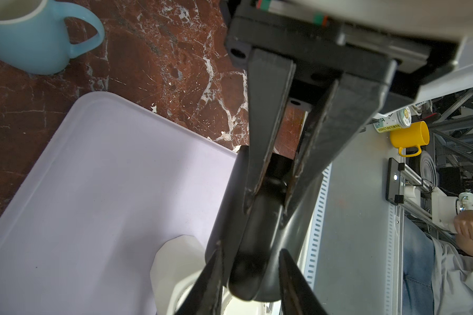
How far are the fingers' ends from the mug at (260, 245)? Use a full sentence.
The gap from the gripper tips to the mug at (260, 245) is around 0.4 in.
